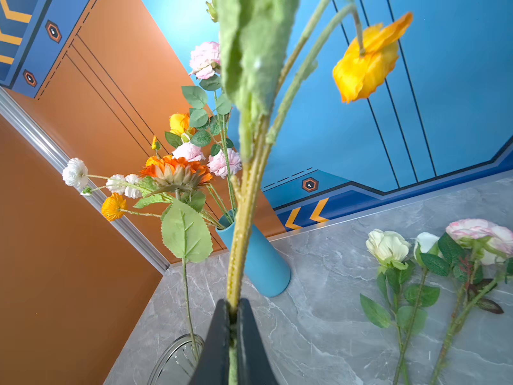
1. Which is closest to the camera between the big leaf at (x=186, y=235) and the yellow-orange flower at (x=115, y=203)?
the big leaf
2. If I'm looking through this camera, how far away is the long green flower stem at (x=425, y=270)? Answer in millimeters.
381 mm
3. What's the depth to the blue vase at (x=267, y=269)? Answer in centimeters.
49.7 cm
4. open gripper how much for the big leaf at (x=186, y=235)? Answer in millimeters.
77 mm
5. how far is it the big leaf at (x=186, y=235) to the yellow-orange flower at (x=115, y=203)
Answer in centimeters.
31.1 cm
